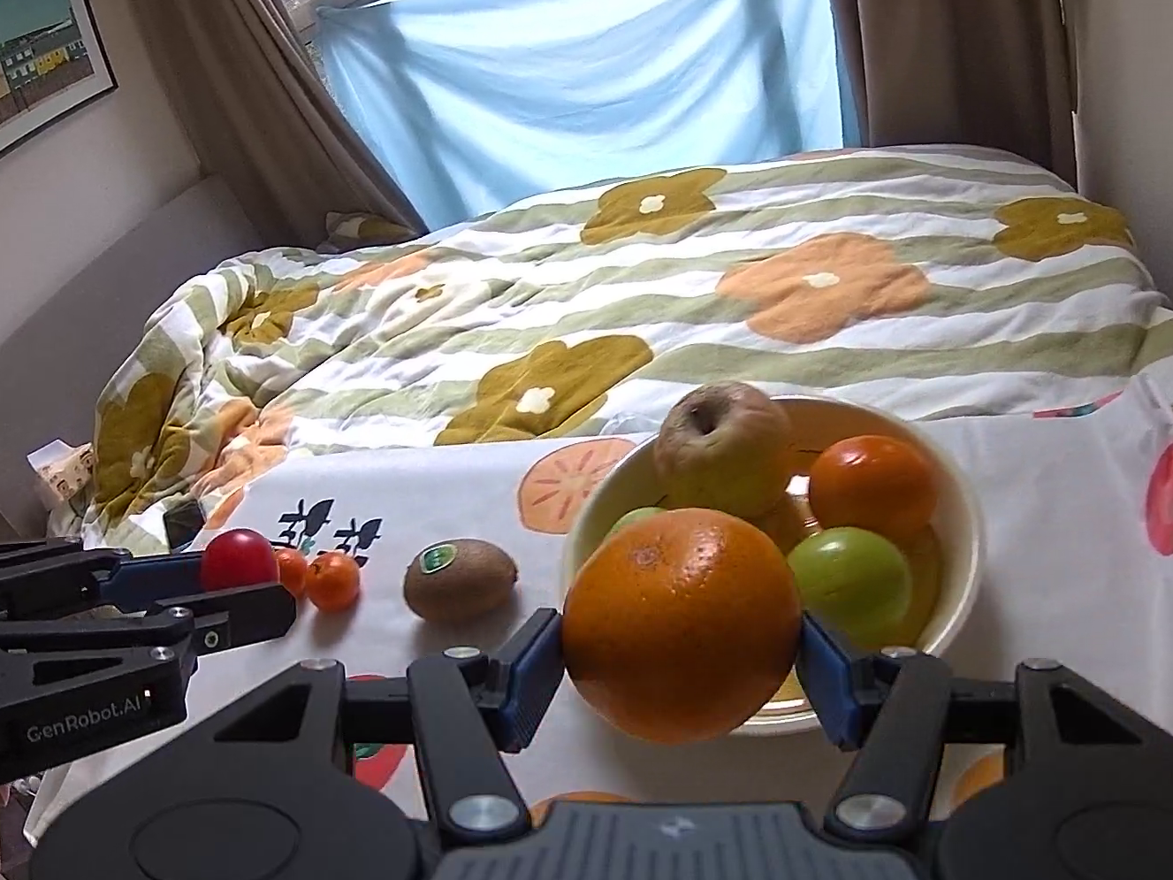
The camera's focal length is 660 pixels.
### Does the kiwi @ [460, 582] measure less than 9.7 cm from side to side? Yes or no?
Yes.

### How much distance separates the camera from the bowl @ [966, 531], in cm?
Approx. 27.8 cm.

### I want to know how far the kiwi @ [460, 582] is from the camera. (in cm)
Approx. 33.2 cm.

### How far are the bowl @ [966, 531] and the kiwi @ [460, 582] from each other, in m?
Approx. 0.253 m.

